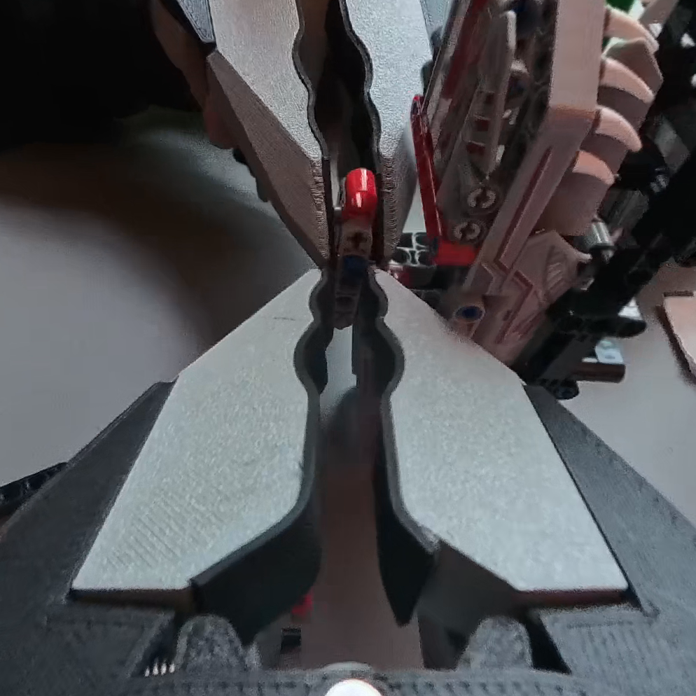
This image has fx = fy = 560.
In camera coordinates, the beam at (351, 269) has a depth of 0.14 m.
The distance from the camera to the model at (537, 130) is 0.09 m.
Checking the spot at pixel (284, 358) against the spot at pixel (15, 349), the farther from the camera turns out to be the spot at pixel (15, 349).
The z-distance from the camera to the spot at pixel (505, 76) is 0.09 m.
